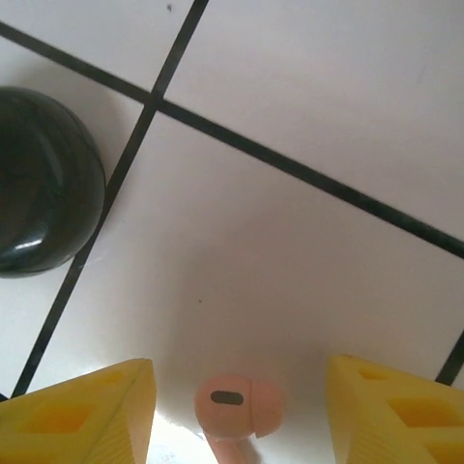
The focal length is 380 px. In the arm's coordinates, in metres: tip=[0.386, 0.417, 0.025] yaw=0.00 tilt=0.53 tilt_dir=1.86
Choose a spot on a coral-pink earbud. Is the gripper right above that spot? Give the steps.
Coral-pink earbud: pixel (236, 406)
Going straight down, the gripper lands at: (242, 371)
Error right in the image ≈ -0.001 m
Error up in the image ≈ -0.007 m
Image right, in the arm's axes = (cos(yaw), sin(yaw)) = (cos(0.00), sin(0.00)) = (1.000, 0.000)
Image up, in the arm's axes = (-sin(yaw), cos(yaw)) = (0.000, 1.000)
Move = error right × image right + error up × image up = -0.001 × (1.000, 0.000) + (-0.007) × (0.000, 1.000) = (-0.001, -0.007) m
Target = tip + move = (0.386, 0.417) + (-0.001, -0.007) = (0.385, 0.410) m
Length of the move = √((-0.001)² + (-0.007)²) = 0.007 m
Lined up (within 0.02 m)? 0.007 < 0.02, so yes
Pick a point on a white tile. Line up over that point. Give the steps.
White tile: pixel (408, 99)
Going straight down, the gripper lands at: (242, 371)
Error right in the image ≈ 0.043 m
Error up in the image ≈ 0.067 m
Image right, in the arm's axes = (cos(yaw), sin(yaw)) = (cos(0.00), sin(0.00)) = (1.000, 0.000)
Image up, in the arm's axes = (-sin(yaw), cos(yaw)) = (0.000, 1.000)
Move = error right × image right + error up × image up = 0.043 × (1.000, 0.000) + 0.067 × (0.000, 1.000) = (0.043, 0.067) m
Target = tip + move = (0.386, 0.417) + (0.043, 0.067) = (0.429, 0.484) m
Length of the move = √(0.043² + 0.067²) = 0.080 m
Lined up before the move (within 0.02 m)? 0.080 ≥ 0.02, so no
